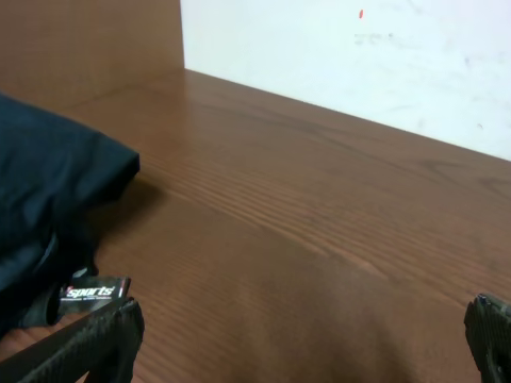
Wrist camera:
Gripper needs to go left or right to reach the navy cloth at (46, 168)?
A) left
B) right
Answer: A
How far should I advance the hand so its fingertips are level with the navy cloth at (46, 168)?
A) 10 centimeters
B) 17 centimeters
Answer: B
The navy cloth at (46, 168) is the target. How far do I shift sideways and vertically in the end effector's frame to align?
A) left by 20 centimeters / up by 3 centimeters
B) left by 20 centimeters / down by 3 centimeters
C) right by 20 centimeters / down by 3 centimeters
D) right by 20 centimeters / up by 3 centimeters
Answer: B
